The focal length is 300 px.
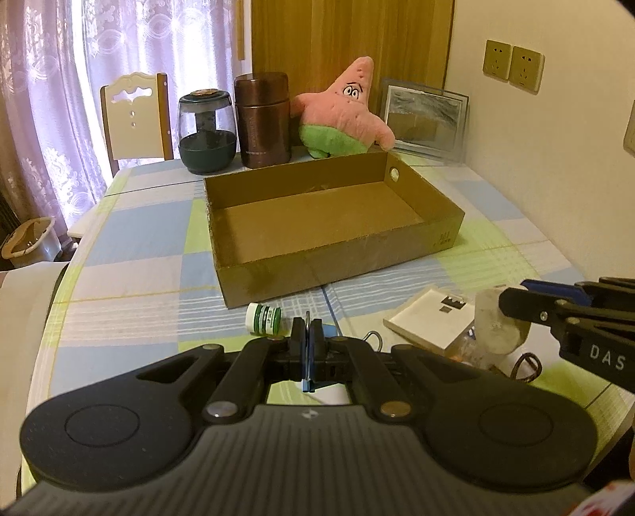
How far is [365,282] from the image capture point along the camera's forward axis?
36.2 centimetres

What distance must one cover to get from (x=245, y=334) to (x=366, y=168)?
1.208ft

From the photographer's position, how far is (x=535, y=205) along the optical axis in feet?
1.528

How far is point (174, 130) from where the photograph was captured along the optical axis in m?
1.131

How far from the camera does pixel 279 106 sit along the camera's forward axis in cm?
52.1

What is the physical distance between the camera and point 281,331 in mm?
308

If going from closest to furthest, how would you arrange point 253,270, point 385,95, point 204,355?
1. point 204,355
2. point 253,270
3. point 385,95

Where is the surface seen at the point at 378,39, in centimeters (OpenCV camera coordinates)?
(15.8, -49.1, 54.2)

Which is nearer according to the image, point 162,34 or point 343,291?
point 343,291

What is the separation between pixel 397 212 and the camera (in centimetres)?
47.6

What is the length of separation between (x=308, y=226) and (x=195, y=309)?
0.205 meters

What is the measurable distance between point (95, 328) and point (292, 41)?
62.7cm

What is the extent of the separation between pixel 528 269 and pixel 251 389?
18.72 inches

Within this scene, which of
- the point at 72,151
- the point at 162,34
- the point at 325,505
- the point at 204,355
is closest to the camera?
the point at 325,505

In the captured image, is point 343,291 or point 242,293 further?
point 343,291

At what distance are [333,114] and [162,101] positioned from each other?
82.9 cm

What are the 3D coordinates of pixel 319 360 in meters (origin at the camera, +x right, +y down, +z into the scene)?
(0.003, 0.037, 0.097)

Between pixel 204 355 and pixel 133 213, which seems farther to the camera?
pixel 133 213

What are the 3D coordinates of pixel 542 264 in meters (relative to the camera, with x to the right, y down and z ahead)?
(0.392, 0.021, 0.387)

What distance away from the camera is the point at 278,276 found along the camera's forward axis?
1.042 feet

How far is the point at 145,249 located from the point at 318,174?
308 millimetres

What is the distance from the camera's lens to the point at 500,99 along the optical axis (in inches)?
19.18

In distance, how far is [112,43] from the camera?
2.935 ft
